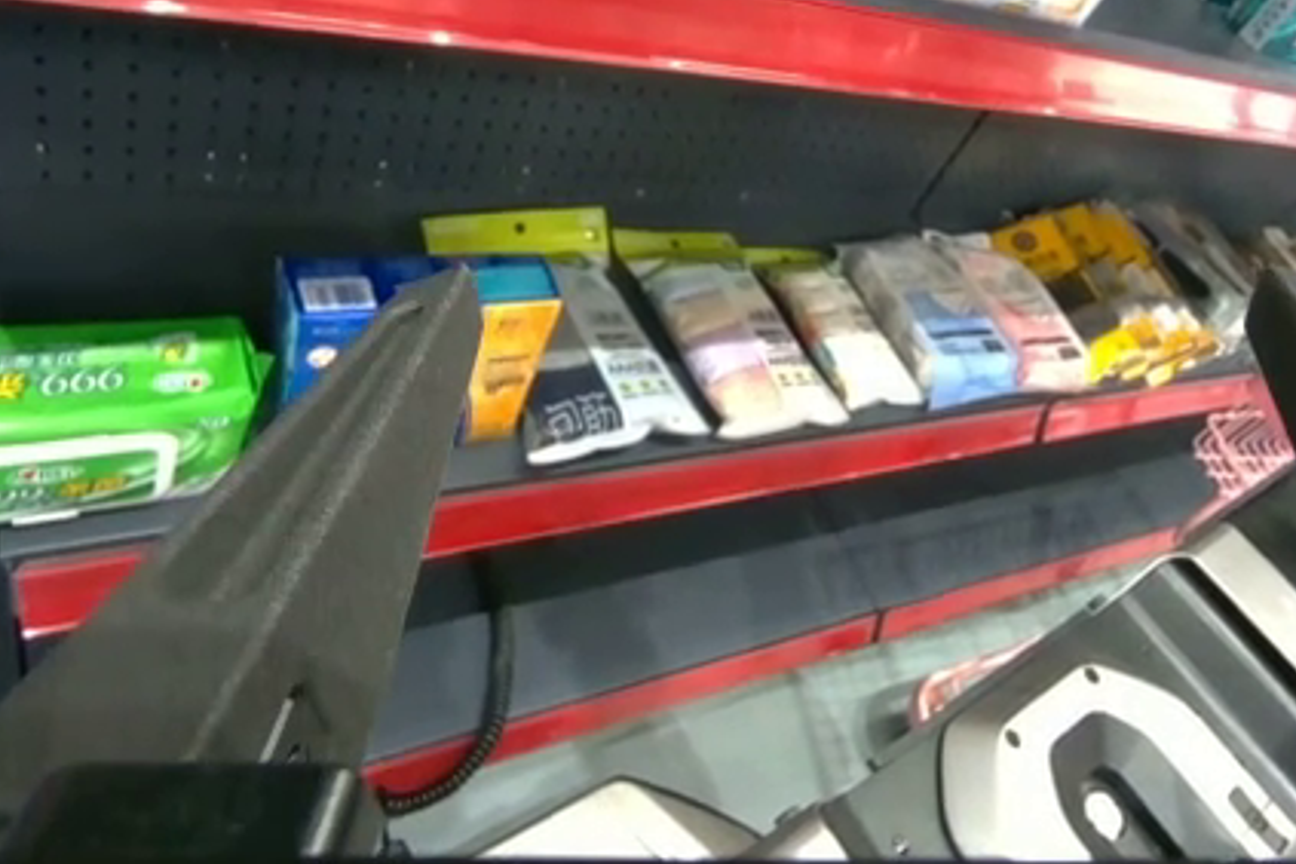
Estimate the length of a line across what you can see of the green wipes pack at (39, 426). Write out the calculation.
Physical size ≈ 11.0 cm
Endpoints: (35, 329), (44, 518)
Size in pixels = √((44 - 35)² + (518 - 329)²) = 189 px
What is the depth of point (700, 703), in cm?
122.9
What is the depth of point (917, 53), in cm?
49.7
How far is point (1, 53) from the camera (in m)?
0.561
